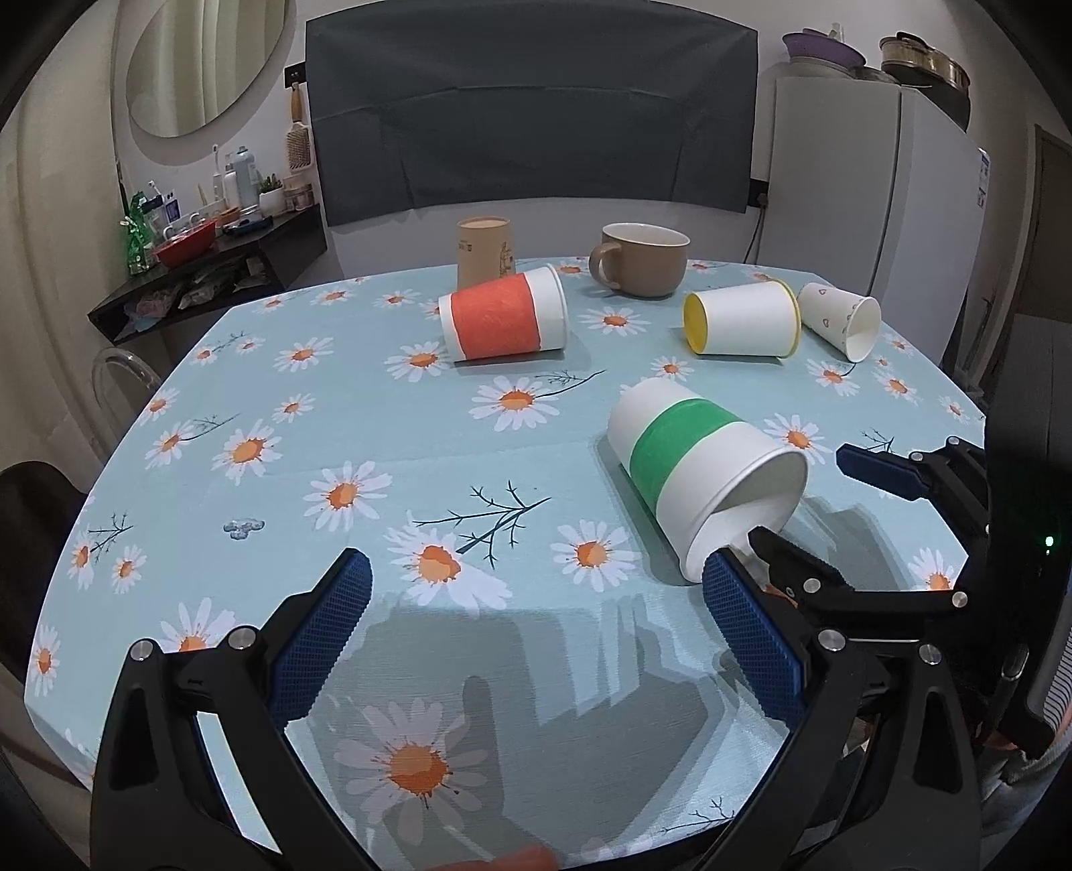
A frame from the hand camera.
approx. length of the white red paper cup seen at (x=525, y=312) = 9.1 cm
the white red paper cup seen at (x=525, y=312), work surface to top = 6.4 cm
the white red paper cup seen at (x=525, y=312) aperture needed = 6.0 cm
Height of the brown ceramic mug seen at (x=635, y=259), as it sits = 6.9 cm
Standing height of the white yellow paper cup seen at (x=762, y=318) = 6.3 cm
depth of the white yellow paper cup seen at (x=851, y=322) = 31.0 cm
